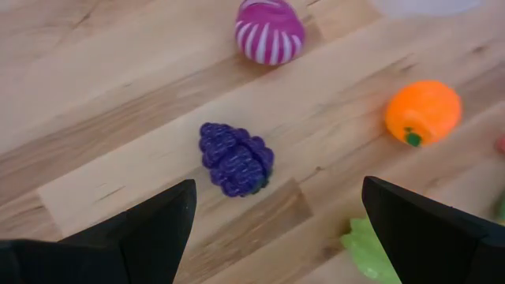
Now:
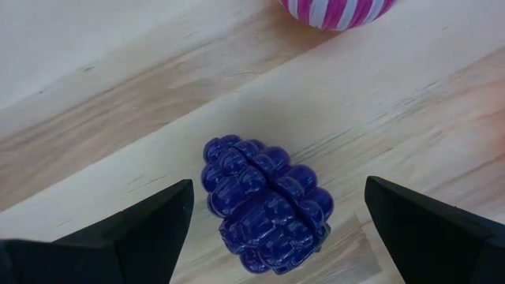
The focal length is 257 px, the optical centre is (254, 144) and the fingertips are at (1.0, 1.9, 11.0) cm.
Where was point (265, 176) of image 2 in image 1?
[236, 138]
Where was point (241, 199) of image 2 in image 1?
[223, 151]
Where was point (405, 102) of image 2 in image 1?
[316, 107]
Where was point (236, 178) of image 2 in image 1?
[220, 141]
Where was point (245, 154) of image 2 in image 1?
[225, 128]
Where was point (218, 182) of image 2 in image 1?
[210, 144]
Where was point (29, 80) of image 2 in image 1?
[90, 90]
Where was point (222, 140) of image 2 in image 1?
[211, 123]
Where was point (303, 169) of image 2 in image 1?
[257, 136]
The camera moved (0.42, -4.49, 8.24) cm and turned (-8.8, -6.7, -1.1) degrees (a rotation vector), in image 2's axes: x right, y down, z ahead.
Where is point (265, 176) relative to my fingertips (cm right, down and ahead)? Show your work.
Match in image 1: (236, 138)
Lens distortion: small
With the camera's turn undone = (236, 138) rotated by (8.8, 6.7, 1.1) degrees = (267, 98)
Disparity in y = 98 - 176 = -78 px
Pixels from centre = 98 - 144 = -46 px
Depth = (focal length * move down - pixels from centre * move ahead) / disparity = (257 * (-4.49) - (-46) * 8.24) / (-78) = (-1153.93 - (-379.04)) / (-78) = -774.89 / (-78) = 9.9 cm
Right of the camera = (x - centre x) * depth / focal length = (265 - 254) * 9.9 / 257 = 0.4 cm
Down from the camera = (y - centre y) * depth / focal length = (176 - 144) * 9.9 / 257 = 1.2 cm
Offset = (right, down, depth) - fingertips = (0.4, 1.2, 9.9) - (1.0, 1.9, 11.0) = (-0.6, -0.7, -1.1) cm
Between the fingers? maybe
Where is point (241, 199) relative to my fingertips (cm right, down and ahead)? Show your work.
Match in image 1: (223, 151)
Lens distortion: small
With the camera's turn undone = (223, 151) rotated by (8.8, 6.7, 1.1) degrees = (253, 111)
Disparity in y = 111 - 199 = -88 px
Pixels from centre = 111 - 144 = -33 px
Depth = (focal length * move down - pixels from centre * move ahead) / disparity = (257 * (-4.49) - (-33) * 8.24) / (-88) = (-1153.93 - (-271.92)) / (-88) = -882.01 / (-88) = 10.0 cm
Right of the camera = (x - centre x) * depth / focal length = (241 - 254) * 10.0 / 257 = -0.5 cm
Down from the camera = (y - centre y) * depth / focal length = (199 - 144) * 10.0 / 257 = 2.1 cm
Offset = (right, down, depth) - fingertips = (-0.5, 2.1, 10.0) - (1.0, 1.9, 11.0) = (-1.5, 0.2, -1.0) cm
Between the fingers? yes
